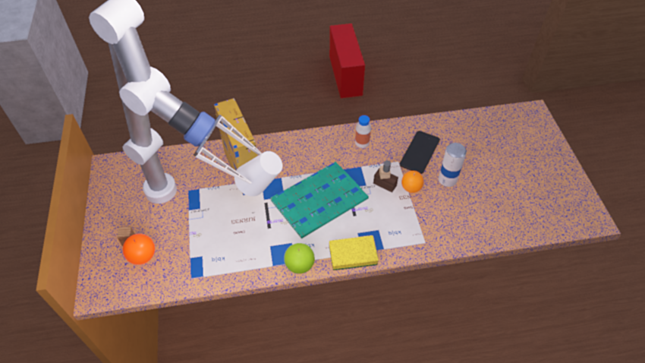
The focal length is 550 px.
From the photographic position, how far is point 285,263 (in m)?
1.339

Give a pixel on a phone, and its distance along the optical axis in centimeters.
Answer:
[420, 152], 160.2 centimeters

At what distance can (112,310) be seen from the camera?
1.313 metres

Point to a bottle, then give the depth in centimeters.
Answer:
(363, 132), 157.0 centimeters

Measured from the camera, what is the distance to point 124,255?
135.3 cm

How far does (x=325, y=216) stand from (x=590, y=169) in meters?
1.728

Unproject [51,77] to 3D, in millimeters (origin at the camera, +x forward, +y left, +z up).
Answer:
(2478, 1231, 470)

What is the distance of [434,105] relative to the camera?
2.887m

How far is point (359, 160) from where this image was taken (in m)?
1.593

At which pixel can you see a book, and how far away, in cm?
(319, 199), 149.2 cm

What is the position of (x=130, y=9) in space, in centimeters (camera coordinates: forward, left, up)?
(101.5, 35.6, 31.9)

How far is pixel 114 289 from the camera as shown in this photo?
1.344 meters

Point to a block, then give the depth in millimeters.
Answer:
[124,234], 1387 millimeters

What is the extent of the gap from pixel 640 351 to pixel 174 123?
6.405 ft

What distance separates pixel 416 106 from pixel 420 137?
128.7 centimetres

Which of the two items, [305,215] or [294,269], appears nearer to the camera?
[294,269]

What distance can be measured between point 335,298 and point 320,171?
835 millimetres

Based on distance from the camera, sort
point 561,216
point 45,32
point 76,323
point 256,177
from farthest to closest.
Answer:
1. point 45,32
2. point 561,216
3. point 76,323
4. point 256,177

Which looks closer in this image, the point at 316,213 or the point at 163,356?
the point at 316,213

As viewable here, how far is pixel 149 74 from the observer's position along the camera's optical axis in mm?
1061

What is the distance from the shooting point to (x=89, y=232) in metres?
1.444
